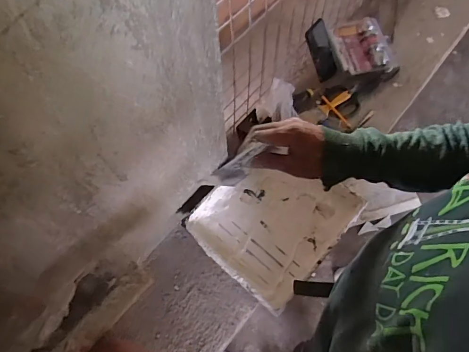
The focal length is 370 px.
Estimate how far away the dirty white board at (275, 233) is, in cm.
86.4
